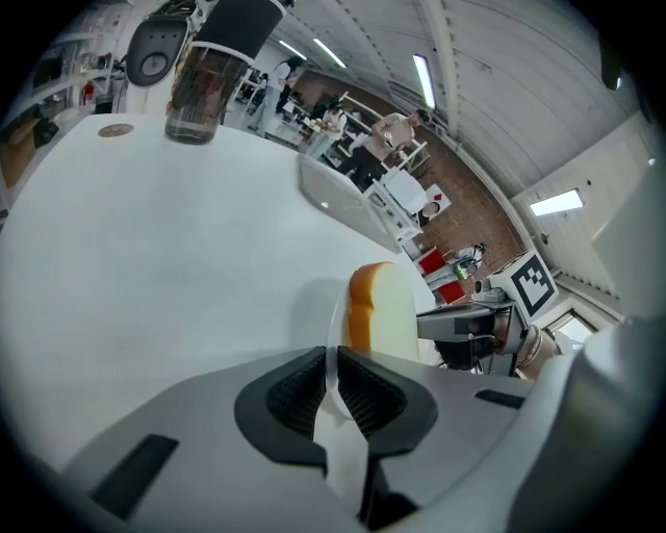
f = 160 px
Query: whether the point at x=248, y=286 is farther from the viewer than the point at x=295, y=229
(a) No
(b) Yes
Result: (a)
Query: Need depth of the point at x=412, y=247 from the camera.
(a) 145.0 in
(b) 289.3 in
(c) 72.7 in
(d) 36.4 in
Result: (a)
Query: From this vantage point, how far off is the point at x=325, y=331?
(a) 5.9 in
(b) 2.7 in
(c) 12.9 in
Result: (a)
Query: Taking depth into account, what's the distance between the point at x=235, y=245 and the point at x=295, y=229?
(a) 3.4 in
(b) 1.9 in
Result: (a)
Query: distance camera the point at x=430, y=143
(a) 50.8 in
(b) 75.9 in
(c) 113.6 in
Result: (c)
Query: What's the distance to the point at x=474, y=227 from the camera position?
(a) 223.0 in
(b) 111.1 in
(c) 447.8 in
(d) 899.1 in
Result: (b)
